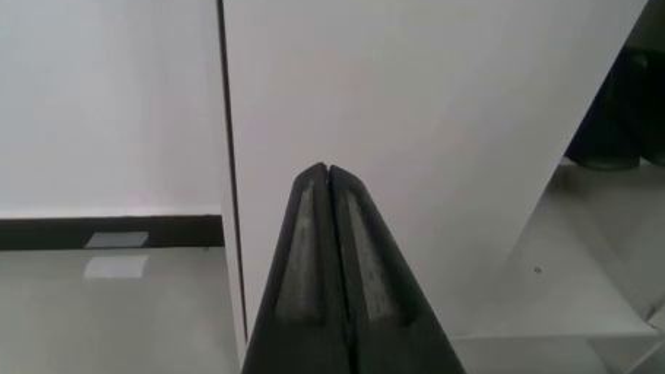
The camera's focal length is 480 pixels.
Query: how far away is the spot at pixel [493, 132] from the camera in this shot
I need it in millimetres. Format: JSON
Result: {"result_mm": 327}
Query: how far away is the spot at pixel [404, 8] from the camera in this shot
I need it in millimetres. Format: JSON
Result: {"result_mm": 258}
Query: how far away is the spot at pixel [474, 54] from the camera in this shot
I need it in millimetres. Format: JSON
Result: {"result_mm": 285}
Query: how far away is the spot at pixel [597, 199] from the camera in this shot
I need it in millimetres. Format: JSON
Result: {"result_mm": 681}
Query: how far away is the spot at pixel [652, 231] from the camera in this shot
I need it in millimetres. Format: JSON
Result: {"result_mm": 573}
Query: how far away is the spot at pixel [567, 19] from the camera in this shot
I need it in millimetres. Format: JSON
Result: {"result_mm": 280}
